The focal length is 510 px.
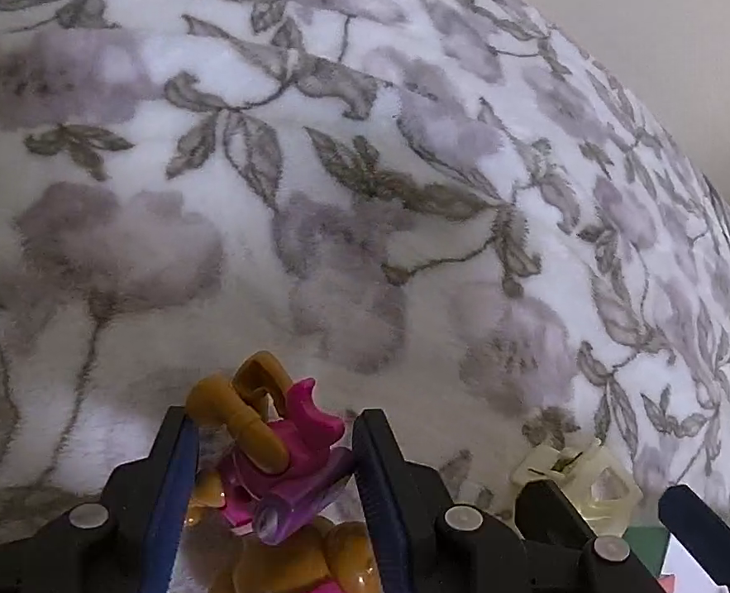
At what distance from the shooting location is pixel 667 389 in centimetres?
25.5

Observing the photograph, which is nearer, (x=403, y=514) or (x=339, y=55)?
(x=403, y=514)

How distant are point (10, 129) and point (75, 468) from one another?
0.113 m

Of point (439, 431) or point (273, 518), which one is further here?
point (439, 431)

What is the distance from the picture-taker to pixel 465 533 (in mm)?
74

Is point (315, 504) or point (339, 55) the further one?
point (339, 55)

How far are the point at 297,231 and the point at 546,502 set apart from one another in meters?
0.122

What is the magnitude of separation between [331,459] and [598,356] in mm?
173

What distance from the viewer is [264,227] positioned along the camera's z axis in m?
0.167

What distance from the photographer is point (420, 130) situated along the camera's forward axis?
0.209 metres

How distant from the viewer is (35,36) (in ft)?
0.463

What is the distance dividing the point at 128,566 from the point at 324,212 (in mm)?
138

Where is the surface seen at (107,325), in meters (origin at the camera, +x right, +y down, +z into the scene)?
(-0.073, 0.009, 0.132)

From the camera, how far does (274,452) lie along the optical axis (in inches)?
4.02

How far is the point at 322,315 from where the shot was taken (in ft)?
0.547

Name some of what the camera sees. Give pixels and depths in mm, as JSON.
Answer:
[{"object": "blanket", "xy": [96, 202], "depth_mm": 141}]

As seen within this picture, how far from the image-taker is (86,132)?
0.145 metres

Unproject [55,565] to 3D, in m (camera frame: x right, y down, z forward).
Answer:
(-0.042, 0.039, 0.055)
